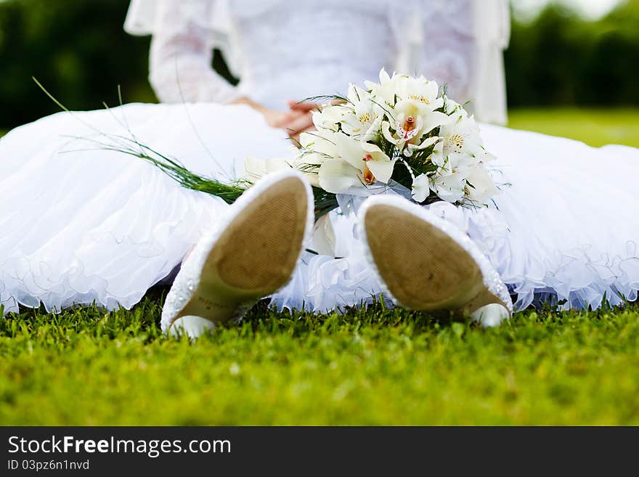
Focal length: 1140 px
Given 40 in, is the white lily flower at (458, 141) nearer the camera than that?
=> Nope.
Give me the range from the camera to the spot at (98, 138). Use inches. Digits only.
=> 63.0
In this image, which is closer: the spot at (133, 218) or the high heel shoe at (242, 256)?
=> high heel shoe at (242, 256)
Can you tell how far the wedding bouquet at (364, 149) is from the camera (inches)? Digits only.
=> 51.0
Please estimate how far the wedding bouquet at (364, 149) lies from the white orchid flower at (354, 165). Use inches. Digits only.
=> 0.9
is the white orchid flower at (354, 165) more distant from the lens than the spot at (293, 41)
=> Nope.
